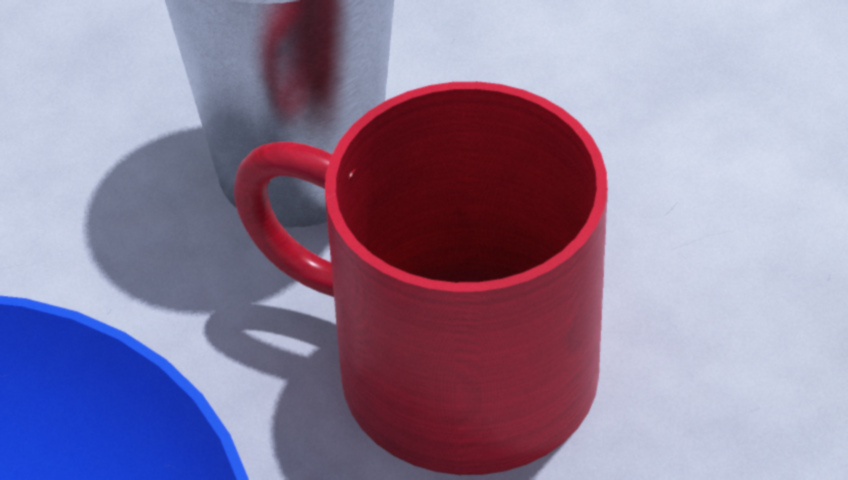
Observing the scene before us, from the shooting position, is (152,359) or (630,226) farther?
(630,226)

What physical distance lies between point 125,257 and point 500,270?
11.9cm

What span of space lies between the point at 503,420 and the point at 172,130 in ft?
0.58

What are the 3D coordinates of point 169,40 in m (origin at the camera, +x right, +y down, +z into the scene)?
(-0.087, -0.068, 0.817)

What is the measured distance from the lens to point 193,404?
0.65 m

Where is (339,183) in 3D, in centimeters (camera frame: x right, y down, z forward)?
(-2.4, -1.6, 66.6)

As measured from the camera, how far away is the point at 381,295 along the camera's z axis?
0.65m

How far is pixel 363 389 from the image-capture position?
689 mm

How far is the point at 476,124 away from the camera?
692mm

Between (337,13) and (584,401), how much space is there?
0.14 meters

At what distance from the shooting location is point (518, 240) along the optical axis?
2.381ft

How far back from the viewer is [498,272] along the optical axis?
0.74 m

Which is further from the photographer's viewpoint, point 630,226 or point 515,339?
point 630,226

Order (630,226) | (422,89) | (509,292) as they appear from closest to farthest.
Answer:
(509,292) < (422,89) < (630,226)

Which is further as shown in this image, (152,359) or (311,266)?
(311,266)

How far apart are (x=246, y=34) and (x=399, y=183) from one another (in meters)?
0.06

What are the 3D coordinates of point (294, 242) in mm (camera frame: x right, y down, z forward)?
(-39, 1, 718)

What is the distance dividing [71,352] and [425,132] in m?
0.12

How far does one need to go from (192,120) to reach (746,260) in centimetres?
19.0

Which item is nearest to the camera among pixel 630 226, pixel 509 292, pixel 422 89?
pixel 509 292

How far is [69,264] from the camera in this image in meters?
0.75

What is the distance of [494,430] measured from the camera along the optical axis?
68.0 centimetres

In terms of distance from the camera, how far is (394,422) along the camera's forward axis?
2.255 feet
